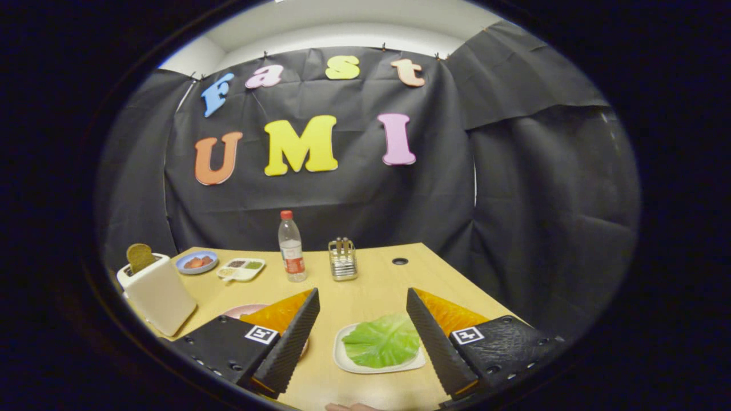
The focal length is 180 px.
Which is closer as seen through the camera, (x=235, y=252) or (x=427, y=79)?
(x=235, y=252)

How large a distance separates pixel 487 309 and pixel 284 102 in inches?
47.82

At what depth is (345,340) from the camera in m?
0.244

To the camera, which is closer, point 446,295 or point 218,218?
point 446,295

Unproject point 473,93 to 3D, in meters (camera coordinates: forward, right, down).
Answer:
(0.664, 0.549, -0.705)

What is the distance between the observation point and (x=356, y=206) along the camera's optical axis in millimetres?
853

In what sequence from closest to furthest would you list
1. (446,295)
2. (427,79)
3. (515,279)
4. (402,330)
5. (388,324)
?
1. (402,330)
2. (388,324)
3. (446,295)
4. (515,279)
5. (427,79)

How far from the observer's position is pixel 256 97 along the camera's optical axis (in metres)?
0.673

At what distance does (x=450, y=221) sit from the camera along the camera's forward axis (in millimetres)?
869

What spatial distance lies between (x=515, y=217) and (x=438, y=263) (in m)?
0.425

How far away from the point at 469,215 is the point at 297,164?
893 mm

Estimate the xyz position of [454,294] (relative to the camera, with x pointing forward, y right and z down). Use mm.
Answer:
(364, 202, 239)

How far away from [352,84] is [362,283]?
105.8 centimetres

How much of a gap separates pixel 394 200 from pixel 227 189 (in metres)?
0.853

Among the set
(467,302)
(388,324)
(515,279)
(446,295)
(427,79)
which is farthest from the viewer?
(427,79)

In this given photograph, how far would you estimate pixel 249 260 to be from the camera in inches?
22.61

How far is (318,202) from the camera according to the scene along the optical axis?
2.695ft

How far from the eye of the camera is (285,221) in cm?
45.7

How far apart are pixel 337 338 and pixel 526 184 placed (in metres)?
0.839

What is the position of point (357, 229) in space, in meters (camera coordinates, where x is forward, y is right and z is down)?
(0.871, -0.062, 0.113)

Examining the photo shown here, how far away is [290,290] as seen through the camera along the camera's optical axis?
426mm

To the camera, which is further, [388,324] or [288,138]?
[288,138]

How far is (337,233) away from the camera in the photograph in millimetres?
855
